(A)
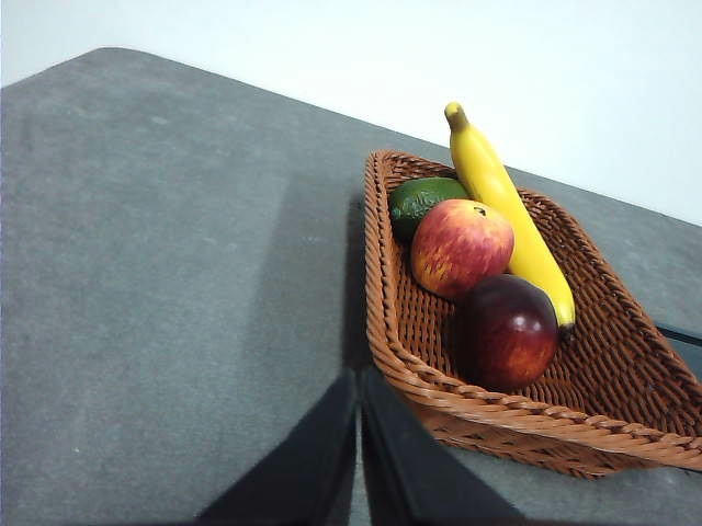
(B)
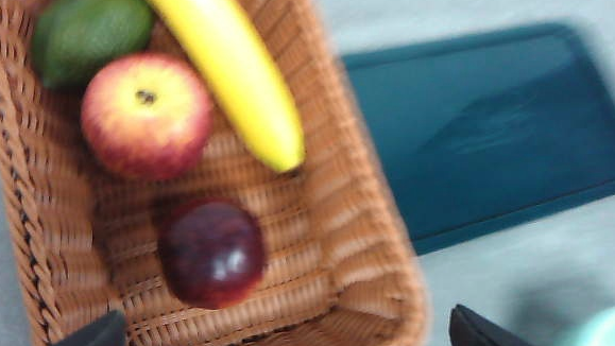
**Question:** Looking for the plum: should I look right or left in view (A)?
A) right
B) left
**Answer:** A

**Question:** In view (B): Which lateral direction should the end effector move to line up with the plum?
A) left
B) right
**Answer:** A

